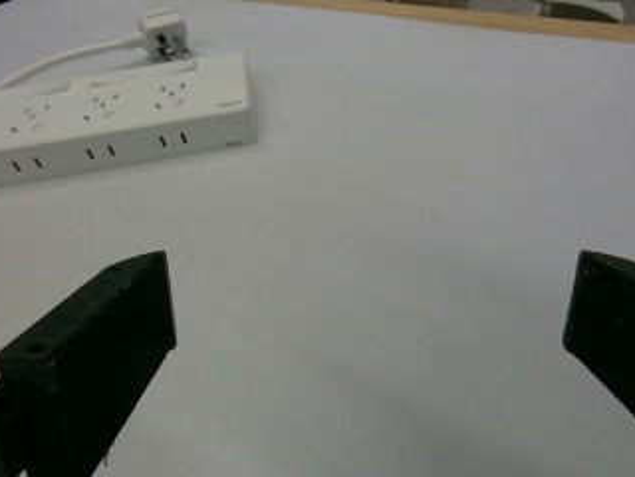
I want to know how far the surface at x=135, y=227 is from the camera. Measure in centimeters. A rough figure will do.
23 centimeters

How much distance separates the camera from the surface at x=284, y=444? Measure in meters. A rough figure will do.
0.14 meters

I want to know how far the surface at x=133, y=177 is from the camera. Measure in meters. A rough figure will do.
0.26 meters

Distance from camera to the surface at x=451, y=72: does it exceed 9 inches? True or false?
true

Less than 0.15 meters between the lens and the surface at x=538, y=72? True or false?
false

